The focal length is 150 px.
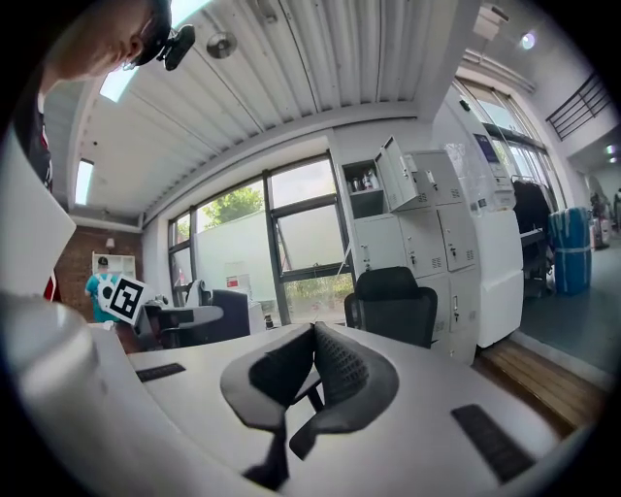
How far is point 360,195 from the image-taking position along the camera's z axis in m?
1.022

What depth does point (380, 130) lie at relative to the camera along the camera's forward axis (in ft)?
4.512

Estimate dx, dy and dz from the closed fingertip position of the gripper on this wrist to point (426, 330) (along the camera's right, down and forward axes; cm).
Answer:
(60.0, 35.8, 49.4)

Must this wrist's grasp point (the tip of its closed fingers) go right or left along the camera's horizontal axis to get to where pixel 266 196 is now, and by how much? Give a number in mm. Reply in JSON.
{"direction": "left", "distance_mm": 621}

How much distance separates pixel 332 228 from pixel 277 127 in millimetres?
1504

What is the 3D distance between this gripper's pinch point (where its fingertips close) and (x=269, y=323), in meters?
1.966

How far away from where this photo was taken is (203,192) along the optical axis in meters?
2.076

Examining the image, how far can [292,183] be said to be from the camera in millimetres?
1939

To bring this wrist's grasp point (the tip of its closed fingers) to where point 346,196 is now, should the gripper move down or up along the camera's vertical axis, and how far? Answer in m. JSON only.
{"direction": "up", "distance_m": 0.437}

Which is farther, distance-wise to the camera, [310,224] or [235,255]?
[235,255]

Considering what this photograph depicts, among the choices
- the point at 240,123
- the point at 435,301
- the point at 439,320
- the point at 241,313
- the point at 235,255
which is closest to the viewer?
the point at 241,313

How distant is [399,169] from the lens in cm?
73.3

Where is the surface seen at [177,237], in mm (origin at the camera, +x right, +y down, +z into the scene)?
(-2960, -314, 2545)

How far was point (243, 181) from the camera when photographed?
2076mm

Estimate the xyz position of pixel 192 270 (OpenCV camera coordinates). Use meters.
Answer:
(-2.159, 0.336, 2.215)

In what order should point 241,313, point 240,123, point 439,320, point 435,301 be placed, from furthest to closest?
point 240,123
point 439,320
point 435,301
point 241,313

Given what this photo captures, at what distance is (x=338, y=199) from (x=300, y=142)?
861 mm

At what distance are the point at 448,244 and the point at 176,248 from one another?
4151mm

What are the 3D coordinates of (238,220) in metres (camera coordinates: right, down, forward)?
(-1.126, -0.467, 2.069)

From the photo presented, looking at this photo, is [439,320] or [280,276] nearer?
[439,320]

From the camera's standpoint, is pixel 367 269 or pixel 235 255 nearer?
pixel 367 269

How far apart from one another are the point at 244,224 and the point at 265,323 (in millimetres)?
1415

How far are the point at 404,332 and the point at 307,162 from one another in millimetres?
2144

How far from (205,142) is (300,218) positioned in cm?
171.9

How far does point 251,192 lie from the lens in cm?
204.5

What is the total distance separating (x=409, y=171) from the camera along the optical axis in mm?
670

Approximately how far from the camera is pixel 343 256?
5.871ft
